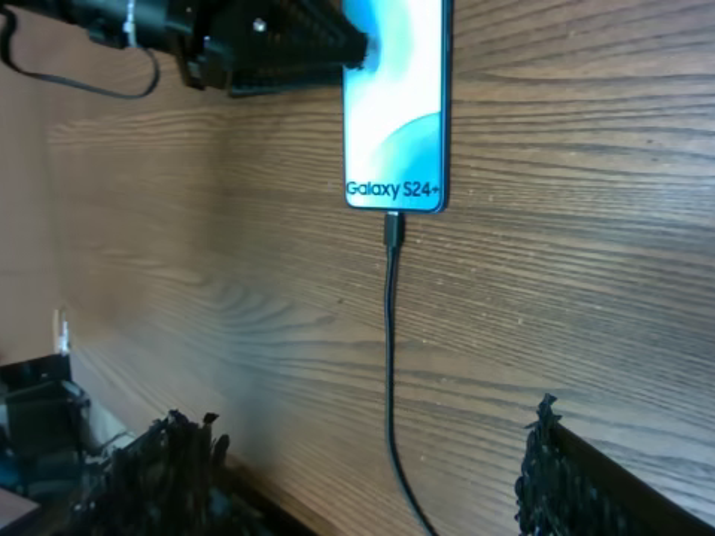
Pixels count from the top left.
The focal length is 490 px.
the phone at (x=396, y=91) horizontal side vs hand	Right
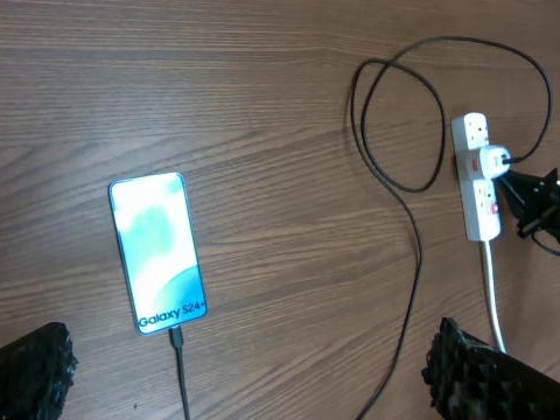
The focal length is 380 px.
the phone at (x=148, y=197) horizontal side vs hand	Left
